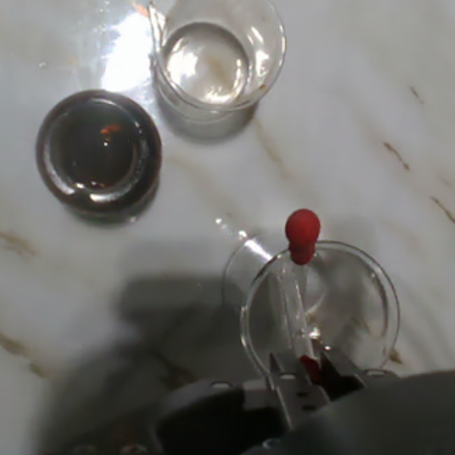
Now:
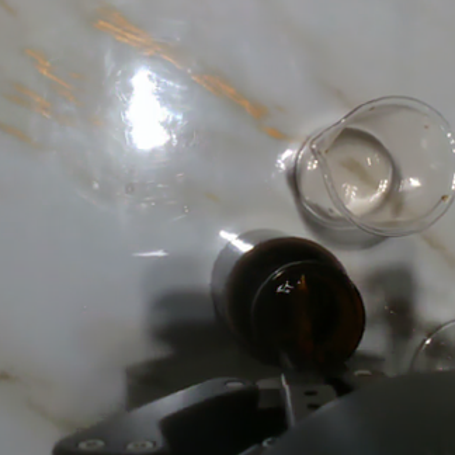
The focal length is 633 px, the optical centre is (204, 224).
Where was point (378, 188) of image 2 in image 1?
[232, 88]
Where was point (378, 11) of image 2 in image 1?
out of view
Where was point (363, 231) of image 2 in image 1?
[210, 127]
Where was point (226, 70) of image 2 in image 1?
out of view
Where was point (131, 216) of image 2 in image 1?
out of view
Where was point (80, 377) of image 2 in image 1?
out of view
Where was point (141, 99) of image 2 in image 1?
out of view
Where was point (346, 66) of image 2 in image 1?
out of view
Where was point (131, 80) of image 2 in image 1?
out of view
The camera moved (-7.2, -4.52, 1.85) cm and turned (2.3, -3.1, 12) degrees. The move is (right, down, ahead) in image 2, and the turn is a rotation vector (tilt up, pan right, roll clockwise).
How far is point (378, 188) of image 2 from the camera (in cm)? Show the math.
In image 1: (232, 88)
Lens distortion: small
Without the rotation = (232, 88) rotated by (-2.3, 3.1, -12) degrees = (240, 107)
Parallax in x = 240 − 378 = -138 px
Pixels from centre = 240 − 204 = 36 px
Depth = (focal length × move right − pixels from centre × move ahead) / parallax = (633 × (-7.2) − 36 × 1.85) / (-138) = (-4557.6 − 66.6) / (-138) = -4624.2 / (-138) = 33.5 cm
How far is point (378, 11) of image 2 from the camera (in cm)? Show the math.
In image 1: out of view, so can't triangulate
Depth by eye ≈ 33.4 cm
